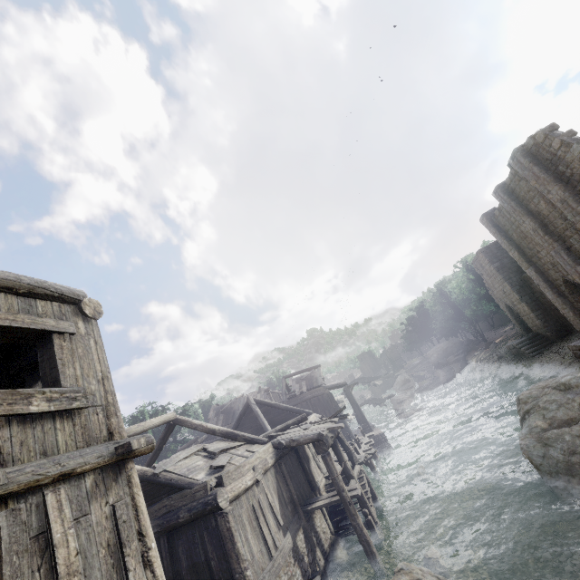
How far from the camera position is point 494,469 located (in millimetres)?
14523

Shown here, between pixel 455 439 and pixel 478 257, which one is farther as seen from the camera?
pixel 478 257

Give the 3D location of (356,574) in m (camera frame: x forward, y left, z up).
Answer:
(11.27, -2.59, -11.04)

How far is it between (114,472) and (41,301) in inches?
115

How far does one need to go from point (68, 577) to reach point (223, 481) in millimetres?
6883

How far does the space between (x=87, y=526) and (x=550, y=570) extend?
1195cm

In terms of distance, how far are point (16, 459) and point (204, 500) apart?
6.90 meters

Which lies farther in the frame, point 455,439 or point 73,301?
point 455,439

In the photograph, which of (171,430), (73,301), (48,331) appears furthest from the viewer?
(171,430)

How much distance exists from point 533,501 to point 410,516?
534 cm

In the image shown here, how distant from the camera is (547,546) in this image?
8969mm

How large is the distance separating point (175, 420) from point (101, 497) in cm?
1190

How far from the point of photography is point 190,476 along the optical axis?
9.37m

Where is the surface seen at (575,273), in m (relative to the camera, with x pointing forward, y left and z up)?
(19.22, -18.95, 1.11)

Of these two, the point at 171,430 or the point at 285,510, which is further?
the point at 171,430

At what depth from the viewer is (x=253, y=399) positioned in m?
23.2

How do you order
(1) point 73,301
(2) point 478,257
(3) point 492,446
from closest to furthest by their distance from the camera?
(1) point 73,301 < (3) point 492,446 < (2) point 478,257

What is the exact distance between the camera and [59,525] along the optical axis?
3.30 meters

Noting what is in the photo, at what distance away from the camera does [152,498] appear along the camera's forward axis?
9367 mm

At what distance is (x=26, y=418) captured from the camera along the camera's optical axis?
12.0 ft

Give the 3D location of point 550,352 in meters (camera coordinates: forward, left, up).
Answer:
(25.75, -23.13, -5.51)

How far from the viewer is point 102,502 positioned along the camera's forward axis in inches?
151

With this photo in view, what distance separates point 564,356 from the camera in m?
22.9
